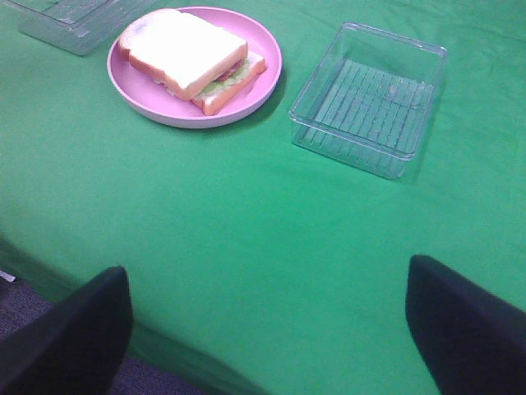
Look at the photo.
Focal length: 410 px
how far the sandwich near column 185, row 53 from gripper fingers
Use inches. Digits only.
16.6
